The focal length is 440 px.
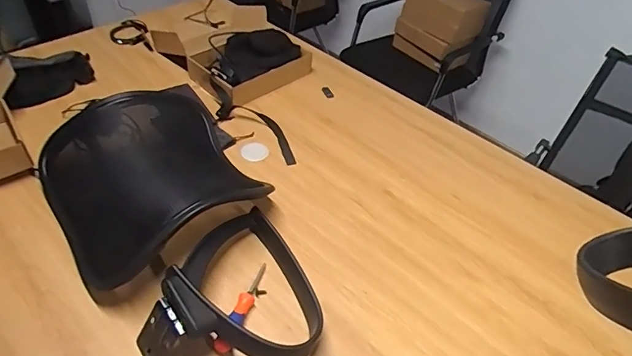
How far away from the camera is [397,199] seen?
1013 mm

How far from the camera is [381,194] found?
101.2 cm

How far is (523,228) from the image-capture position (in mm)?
1049

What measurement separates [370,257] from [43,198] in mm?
730

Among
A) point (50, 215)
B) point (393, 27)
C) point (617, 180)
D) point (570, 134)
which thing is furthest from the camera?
point (393, 27)

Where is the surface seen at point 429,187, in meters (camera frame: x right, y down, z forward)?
(0.284, 0.024, 1.090)

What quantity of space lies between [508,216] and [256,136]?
660 mm

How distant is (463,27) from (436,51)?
161mm

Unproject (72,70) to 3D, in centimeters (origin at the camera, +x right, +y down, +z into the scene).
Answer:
(-67.7, -29.8, 121.8)

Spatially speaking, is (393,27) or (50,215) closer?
(50,215)

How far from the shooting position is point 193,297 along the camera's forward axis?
26.81 inches

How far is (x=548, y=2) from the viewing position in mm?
2036

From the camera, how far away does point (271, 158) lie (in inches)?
42.92

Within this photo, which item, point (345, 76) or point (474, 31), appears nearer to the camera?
point (345, 76)

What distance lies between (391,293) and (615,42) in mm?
1926

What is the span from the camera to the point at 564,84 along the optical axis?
2245 mm

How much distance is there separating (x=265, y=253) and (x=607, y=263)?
0.562 meters

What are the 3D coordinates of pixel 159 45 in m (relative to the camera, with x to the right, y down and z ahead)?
(-0.484, -0.412, 1.357)

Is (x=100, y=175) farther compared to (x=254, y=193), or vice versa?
(x=100, y=175)

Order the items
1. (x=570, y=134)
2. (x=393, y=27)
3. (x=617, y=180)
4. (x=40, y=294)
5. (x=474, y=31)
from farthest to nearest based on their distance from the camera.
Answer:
(x=393, y=27) > (x=474, y=31) > (x=570, y=134) > (x=617, y=180) > (x=40, y=294)

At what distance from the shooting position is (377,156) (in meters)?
1.114

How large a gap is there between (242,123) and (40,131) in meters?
0.515

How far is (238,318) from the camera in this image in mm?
760
